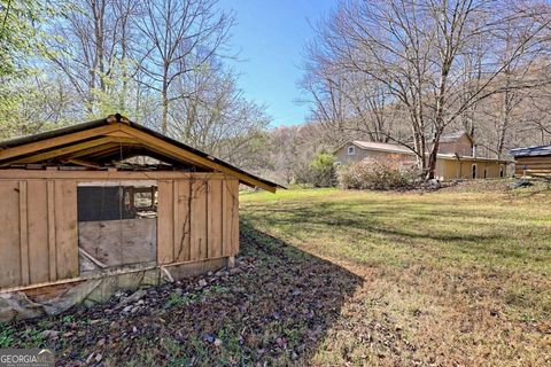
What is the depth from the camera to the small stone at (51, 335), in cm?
326.9
